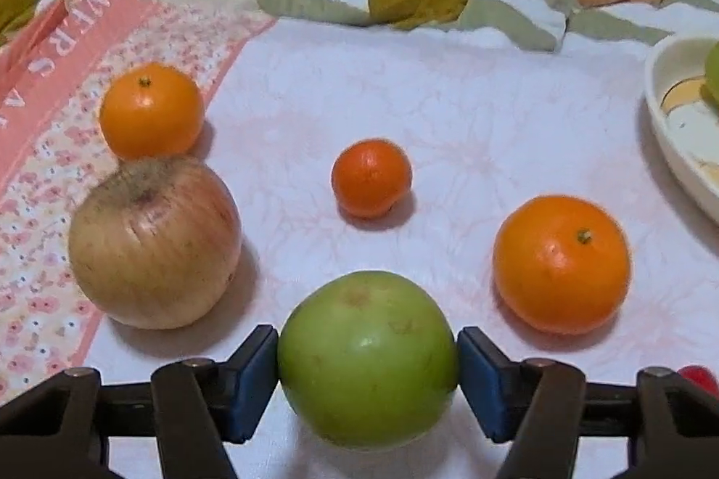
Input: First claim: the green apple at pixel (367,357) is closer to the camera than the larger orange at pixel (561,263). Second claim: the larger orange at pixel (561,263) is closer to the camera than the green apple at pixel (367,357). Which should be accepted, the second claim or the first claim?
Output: The first claim.
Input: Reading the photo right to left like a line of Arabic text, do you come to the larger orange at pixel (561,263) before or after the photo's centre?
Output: Before.
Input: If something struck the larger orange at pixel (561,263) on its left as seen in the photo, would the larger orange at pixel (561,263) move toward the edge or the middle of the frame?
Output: The edge.
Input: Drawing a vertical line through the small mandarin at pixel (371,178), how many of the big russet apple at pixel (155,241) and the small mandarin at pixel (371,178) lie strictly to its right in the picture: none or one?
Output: None.
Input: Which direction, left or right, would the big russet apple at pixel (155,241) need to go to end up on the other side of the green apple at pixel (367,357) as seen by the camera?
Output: Right.
